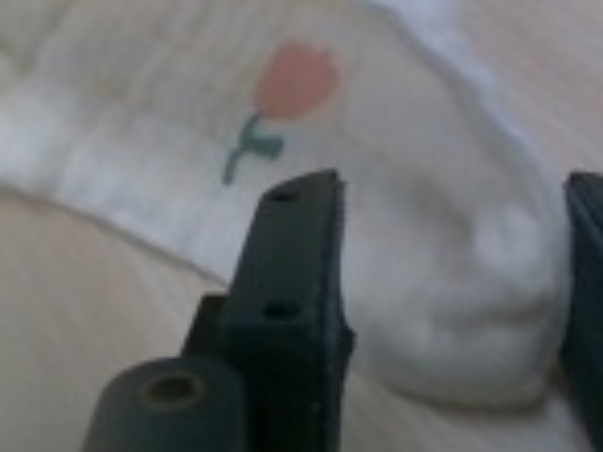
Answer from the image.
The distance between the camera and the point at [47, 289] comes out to 137 millimeters.
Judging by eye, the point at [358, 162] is 112 millimeters from the camera.
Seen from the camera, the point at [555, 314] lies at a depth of 88 millimeters.
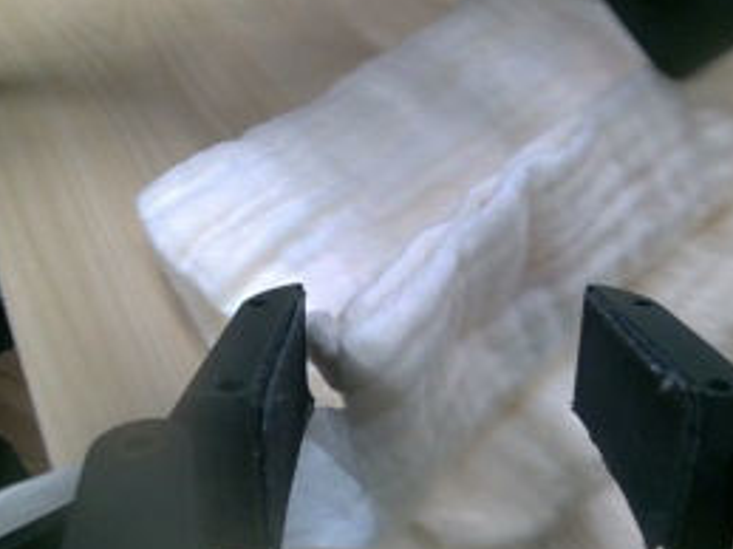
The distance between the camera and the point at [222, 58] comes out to 237 millimeters.
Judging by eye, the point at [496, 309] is 116 millimeters from the camera.
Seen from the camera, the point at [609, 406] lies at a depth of 83 millimeters.
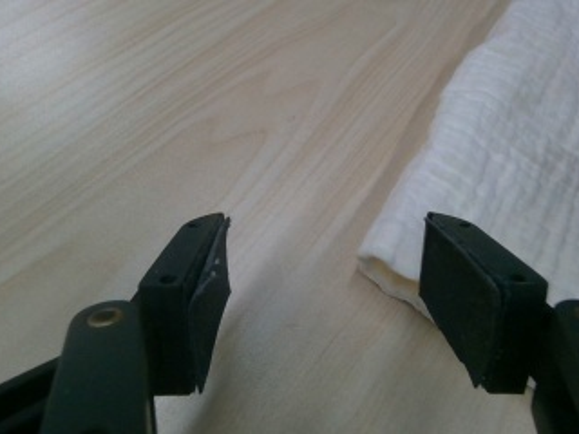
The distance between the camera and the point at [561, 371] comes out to 60 millimeters.
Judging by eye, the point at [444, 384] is 131 millimeters from the camera.
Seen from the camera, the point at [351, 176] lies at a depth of 167 millimeters.
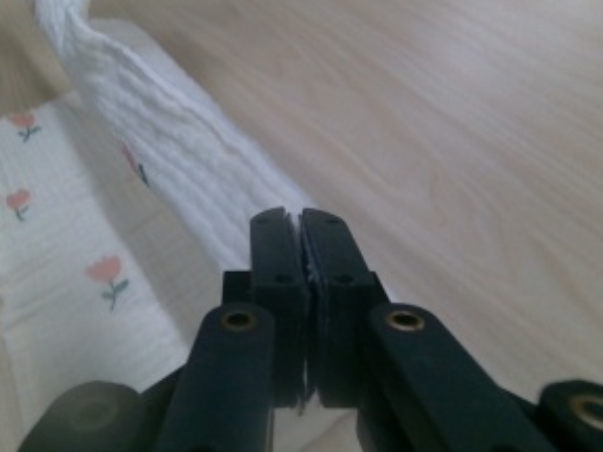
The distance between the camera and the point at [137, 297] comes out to 209 millimeters.
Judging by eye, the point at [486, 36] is 307 millimeters from the camera.
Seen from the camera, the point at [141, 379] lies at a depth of 186 millimeters.
